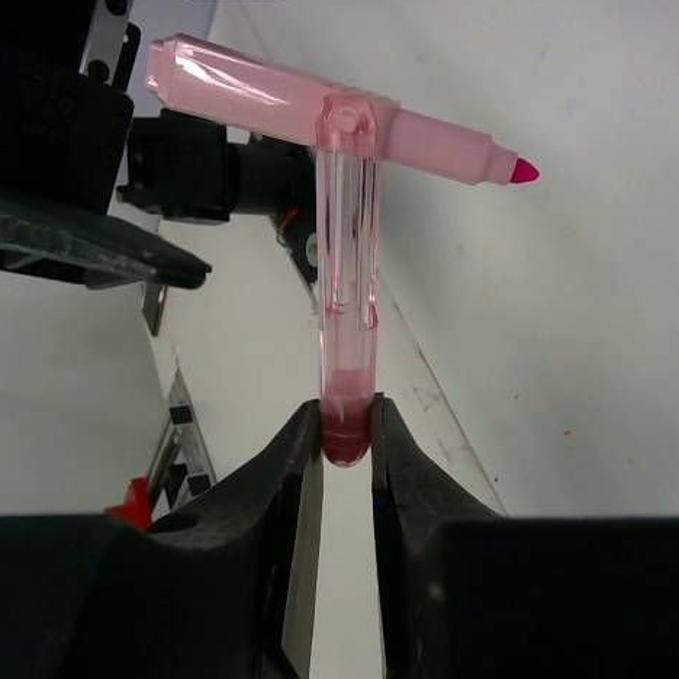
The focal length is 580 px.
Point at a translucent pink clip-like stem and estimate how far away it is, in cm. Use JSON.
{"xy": [348, 134], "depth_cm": 11.3}
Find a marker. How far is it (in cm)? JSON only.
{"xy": [219, 84], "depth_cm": 11.6}
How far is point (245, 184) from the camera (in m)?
0.483
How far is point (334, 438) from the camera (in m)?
0.137
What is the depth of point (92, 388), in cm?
114.2
